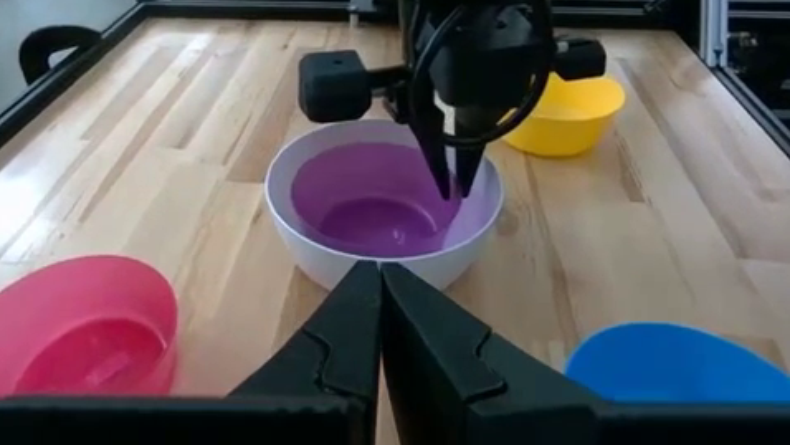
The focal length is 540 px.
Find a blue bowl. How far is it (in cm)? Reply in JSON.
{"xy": [642, 361], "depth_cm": 29.2}
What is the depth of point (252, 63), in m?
0.680
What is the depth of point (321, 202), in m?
0.435
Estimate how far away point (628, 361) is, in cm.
29.2
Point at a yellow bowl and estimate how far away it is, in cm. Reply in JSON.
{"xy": [564, 126], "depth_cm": 45.9}
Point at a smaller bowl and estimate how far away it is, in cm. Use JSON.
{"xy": [359, 209], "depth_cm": 43.9}
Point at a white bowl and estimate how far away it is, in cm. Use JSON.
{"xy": [326, 262], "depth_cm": 34.1}
